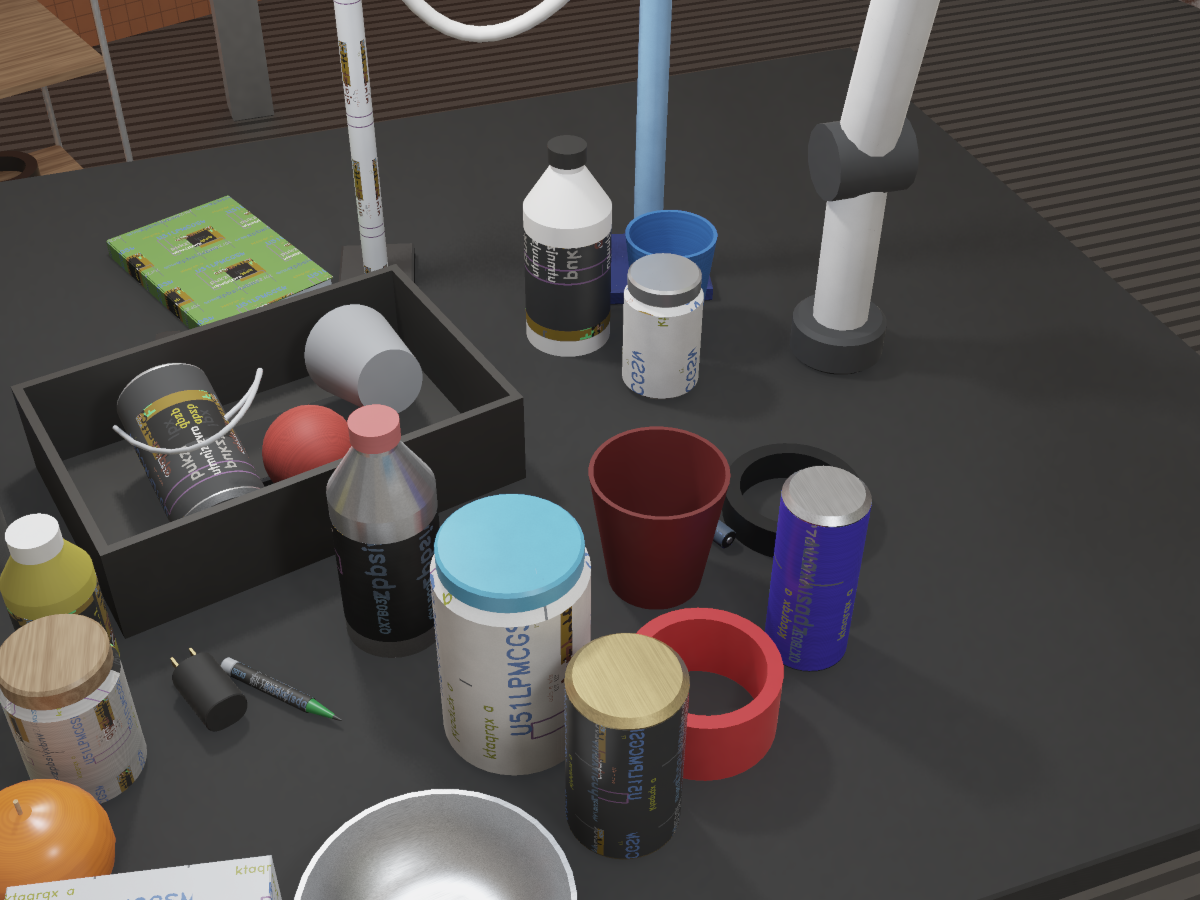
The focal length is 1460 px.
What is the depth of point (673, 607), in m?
0.968
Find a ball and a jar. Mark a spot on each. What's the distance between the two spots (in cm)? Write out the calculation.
Ball: at (304, 441), depth ~ 99.6 cm
Jar: at (662, 326), depth ~ 108.6 cm
Offset across the image ~ 26.3 cm
Depth offset = 108.6 - 99.6 = 9.0 cm
Straight-line distance = sqrt(offset across the image**2 + depth offset**2) = sqrt(26.3**2 + 9.0**2) = 27.8 cm
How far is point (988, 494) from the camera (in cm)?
105.7
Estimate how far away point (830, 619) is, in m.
0.892
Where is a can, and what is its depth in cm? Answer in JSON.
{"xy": [182, 422], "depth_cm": 98.0}
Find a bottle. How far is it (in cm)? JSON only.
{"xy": [384, 536], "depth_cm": 86.4}
